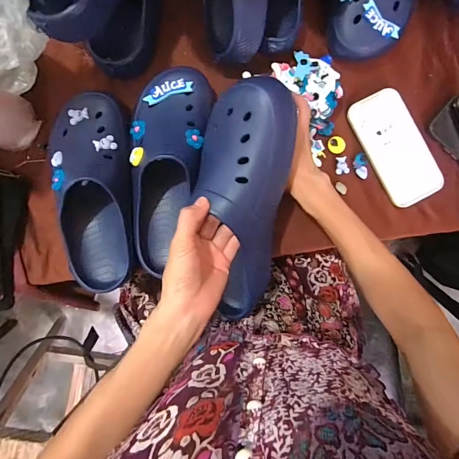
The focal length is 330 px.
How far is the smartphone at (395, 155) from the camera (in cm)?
48.1
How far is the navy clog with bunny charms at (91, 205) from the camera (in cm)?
42.9
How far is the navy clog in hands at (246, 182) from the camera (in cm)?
38.3
